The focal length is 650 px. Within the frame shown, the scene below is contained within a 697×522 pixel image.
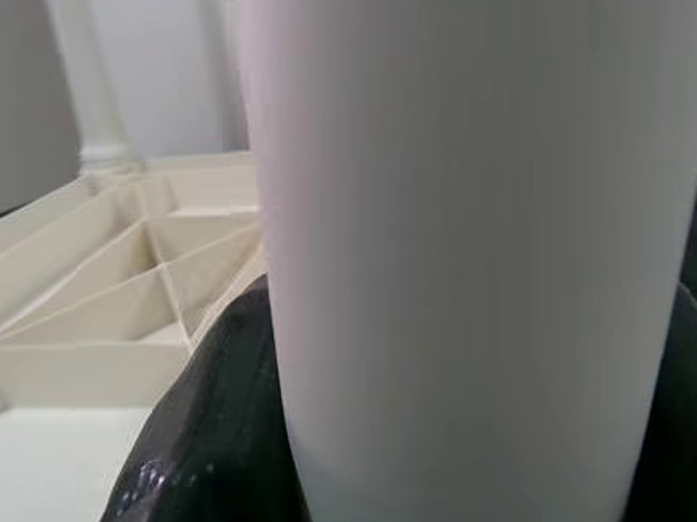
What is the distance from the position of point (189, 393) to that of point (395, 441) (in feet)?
0.065

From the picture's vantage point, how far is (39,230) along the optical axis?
0.512 meters

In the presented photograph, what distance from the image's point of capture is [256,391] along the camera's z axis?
6.1 centimetres

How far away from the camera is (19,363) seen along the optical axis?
0.308m

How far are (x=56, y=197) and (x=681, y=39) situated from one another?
556mm

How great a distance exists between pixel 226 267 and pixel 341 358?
13.97 inches

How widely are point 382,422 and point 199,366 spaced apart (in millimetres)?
20

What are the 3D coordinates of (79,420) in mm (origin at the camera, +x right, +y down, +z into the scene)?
(-117, 69, 291)

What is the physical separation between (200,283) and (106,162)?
0.262 metres

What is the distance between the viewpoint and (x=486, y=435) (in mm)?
54

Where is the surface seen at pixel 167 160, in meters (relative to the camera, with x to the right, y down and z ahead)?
(-0.161, -0.090, 0.577)

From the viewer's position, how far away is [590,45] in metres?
0.051

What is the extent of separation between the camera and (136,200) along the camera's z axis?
548mm

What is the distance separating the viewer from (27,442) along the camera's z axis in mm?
282

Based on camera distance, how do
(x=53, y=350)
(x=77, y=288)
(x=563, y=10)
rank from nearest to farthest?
(x=563, y=10)
(x=53, y=350)
(x=77, y=288)

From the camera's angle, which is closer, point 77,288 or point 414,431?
point 414,431

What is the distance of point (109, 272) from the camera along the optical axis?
1.386 ft

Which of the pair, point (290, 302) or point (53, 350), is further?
point (53, 350)

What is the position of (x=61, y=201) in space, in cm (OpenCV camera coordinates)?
(-23.6, -4.9, 54.3)

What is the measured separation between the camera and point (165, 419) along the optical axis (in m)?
0.060

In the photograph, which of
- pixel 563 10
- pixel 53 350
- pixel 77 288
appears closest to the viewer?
pixel 563 10

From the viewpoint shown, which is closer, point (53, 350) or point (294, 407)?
point (294, 407)
